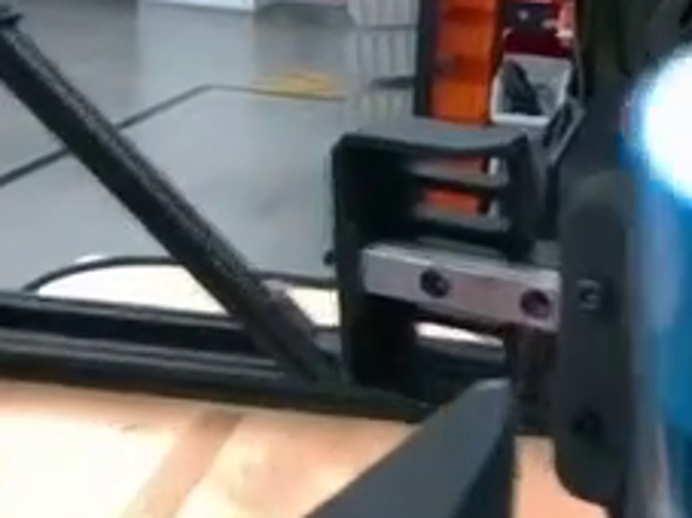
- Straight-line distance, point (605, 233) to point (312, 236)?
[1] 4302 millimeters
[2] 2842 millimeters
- 2
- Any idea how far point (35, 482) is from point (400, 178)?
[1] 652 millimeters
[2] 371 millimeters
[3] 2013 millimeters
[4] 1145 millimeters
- 2
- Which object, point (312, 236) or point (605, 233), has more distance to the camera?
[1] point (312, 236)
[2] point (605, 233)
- 1
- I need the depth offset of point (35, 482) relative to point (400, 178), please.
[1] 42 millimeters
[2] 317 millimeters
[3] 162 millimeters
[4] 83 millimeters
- 2
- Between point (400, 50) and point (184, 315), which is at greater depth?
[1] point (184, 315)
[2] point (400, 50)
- 2
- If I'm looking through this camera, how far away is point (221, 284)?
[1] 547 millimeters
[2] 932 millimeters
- 1
